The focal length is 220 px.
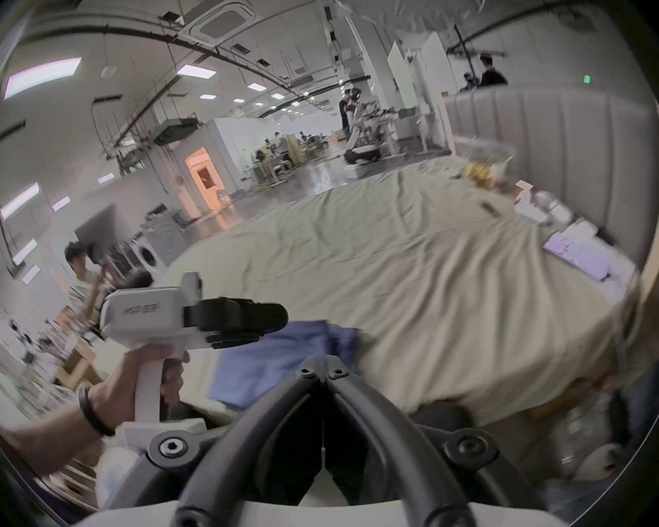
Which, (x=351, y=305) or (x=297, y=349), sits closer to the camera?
(x=297, y=349)

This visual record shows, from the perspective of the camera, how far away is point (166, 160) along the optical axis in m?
5.61

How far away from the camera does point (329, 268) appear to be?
53.8cm

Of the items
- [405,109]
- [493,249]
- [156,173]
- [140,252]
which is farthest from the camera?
[156,173]

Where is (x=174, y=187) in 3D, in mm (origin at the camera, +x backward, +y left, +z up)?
(-6064, 5464, 2712)

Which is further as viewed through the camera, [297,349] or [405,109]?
[405,109]

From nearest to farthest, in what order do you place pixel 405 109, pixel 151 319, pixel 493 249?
pixel 151 319
pixel 493 249
pixel 405 109

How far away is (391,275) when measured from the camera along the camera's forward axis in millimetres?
434

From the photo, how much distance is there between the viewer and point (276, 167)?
6.22 m

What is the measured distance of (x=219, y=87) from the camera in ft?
16.65

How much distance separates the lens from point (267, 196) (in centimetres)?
482.0

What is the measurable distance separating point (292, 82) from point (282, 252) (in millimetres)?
7649

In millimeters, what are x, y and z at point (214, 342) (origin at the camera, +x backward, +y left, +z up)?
(-218, 134, -92)

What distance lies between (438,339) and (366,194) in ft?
2.44

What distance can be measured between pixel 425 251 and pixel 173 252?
10.192ft

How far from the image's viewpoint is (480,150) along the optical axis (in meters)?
0.49

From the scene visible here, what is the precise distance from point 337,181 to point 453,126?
2.78 metres

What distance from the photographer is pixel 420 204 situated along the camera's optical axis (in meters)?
0.65

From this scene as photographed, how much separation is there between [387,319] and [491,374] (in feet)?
0.62

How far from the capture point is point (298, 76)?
209.64 inches

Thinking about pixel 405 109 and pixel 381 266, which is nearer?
pixel 381 266

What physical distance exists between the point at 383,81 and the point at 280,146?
370.4 centimetres

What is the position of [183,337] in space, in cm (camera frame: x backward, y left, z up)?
(-19.5, 16.2, -8.2)
